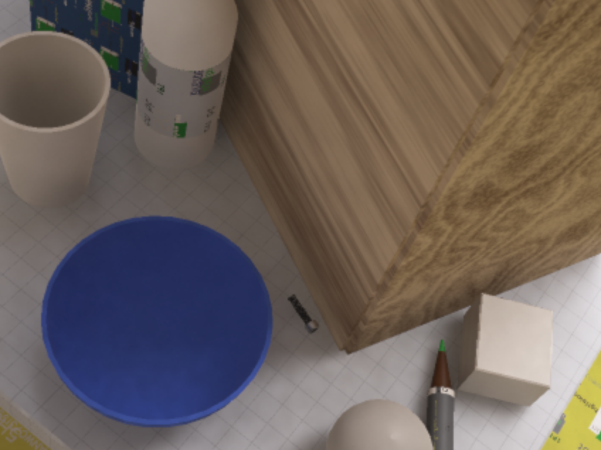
Estimate the real-world distance between the bowl located at (156, 321) and the cup located at (47, 98).
a. 76.4 centimeters
b. 17.2 centimeters
c. 36.2 centimeters
d. 8.1 centimeters
=> b
How far back from the lens is the bowl located at (156, 321)?
a. 26.9 centimeters
b. 17.2 centimeters
c. 41.8 centimeters
d. 65.1 centimeters
=> d
What distance is the bottle located at (187, 34) from the camera at?
a. 59.6 centimeters
b. 13.6 centimeters
c. 125.0 centimeters
d. 28.4 centimeters
=> a
Report the depth value at the cup located at (47, 98).
a. 163.4 centimeters
b. 104.5 centimeters
c. 255.4 centimeters
d. 66.9 centimeters
=> d
How far do you reckon the spot at (20, 24) is from the bottle located at (187, 34)?
a. 22.4 centimeters
b. 14.5 centimeters
c. 53.8 centimeters
d. 34.8 centimeters
=> a
What's the as-the-crow-flies distance from the spot at (288, 50) to the spot at (142, 295)?
a. 171.2 centimeters
b. 82.8 centimeters
c. 40.1 centimeters
d. 19.4 centimeters
=> d
